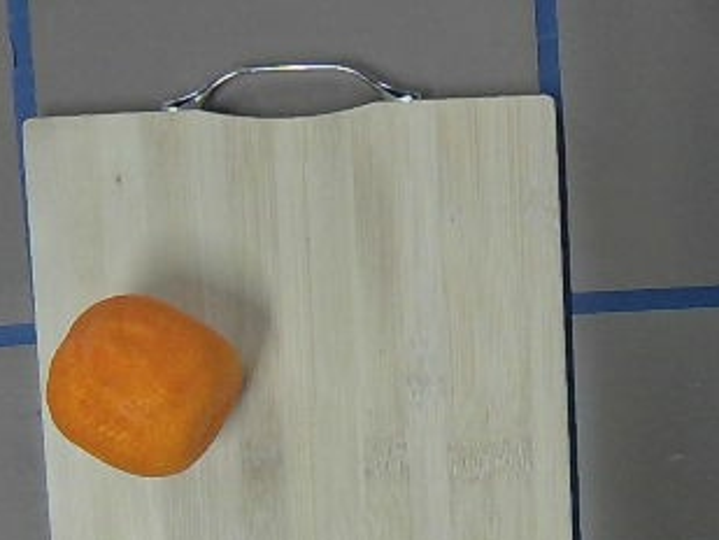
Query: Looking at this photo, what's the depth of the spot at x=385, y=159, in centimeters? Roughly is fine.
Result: That's 49 cm.
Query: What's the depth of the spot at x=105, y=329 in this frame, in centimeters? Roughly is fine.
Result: 46 cm.
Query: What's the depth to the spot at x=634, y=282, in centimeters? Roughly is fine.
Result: That's 48 cm.
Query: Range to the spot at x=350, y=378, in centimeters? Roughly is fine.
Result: The spot at x=350, y=378 sits about 50 cm away.
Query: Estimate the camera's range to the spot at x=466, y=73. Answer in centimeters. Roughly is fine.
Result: The camera is 49 cm from the spot at x=466, y=73.
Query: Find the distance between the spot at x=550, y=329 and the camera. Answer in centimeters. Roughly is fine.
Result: 48 cm.
